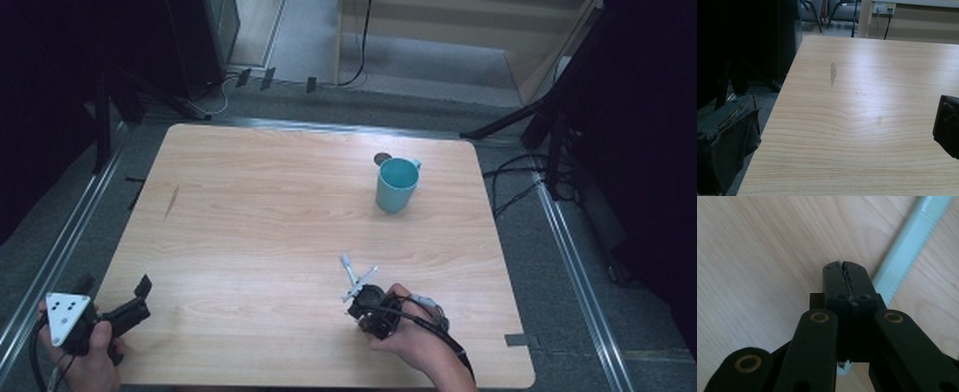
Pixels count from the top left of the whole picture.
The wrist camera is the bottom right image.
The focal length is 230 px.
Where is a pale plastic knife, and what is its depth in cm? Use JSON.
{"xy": [921, 211], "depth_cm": 12.7}
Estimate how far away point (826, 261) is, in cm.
13.8
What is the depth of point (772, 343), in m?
0.148
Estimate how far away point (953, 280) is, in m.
0.137
